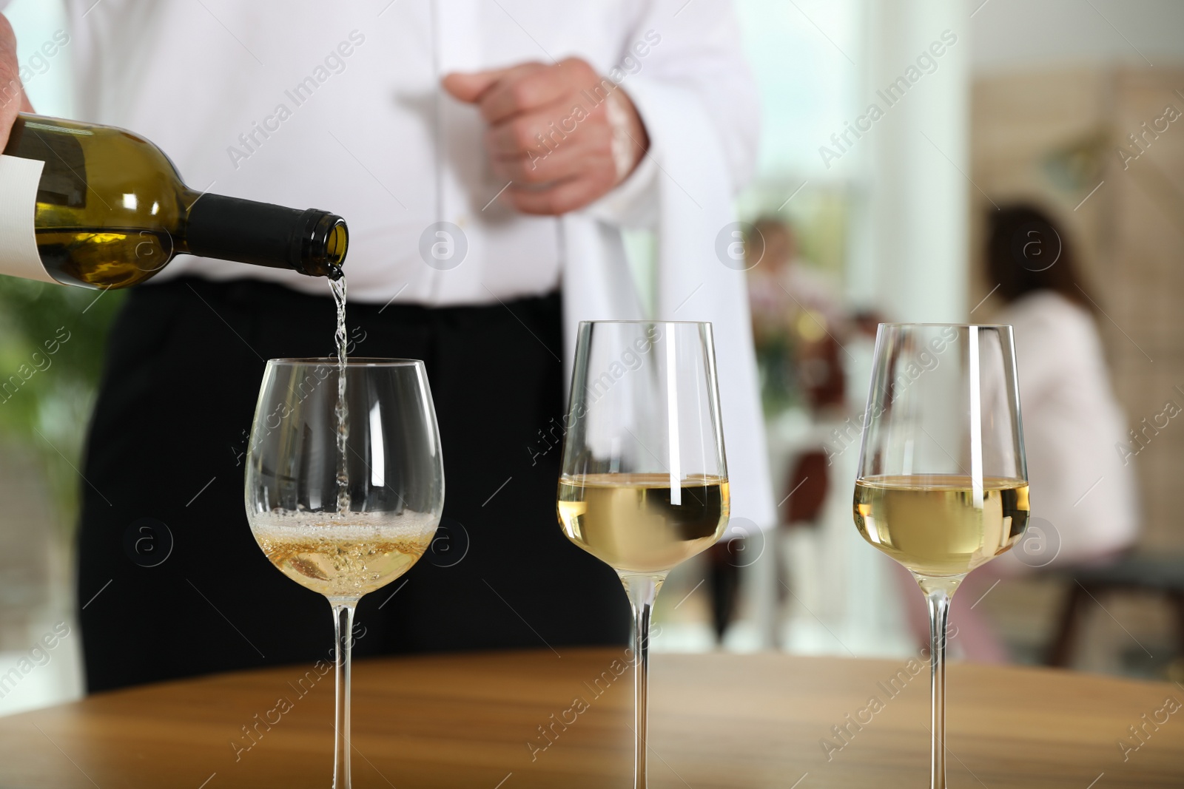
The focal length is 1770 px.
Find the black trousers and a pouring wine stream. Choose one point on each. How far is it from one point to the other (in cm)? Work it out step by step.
Black trousers: pixel (206, 543), depth ≈ 128.5 cm
Pouring wine stream: pixel (341, 396), depth ≈ 95.2 cm
Gap across the image ≈ 18.0 cm
Depth gap = 128.5 - 95.2 = 33.3 cm
Total distance = √(gap across the image² + depth gap²) = √(18.0² + 33.3²) = 37.9 cm
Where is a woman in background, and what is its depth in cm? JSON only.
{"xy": [1051, 421], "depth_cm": 296.1}
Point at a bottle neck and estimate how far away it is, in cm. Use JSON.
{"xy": [264, 234], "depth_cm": 97.9}
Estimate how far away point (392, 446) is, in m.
0.957
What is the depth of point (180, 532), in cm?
128.6
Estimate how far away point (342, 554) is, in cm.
95.4
